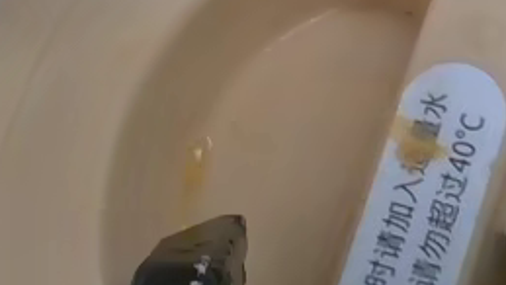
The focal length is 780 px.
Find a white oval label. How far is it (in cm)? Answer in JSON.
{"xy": [419, 229], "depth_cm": 8.6}
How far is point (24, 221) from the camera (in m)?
0.10
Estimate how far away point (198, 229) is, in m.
0.11
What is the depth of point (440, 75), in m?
0.09
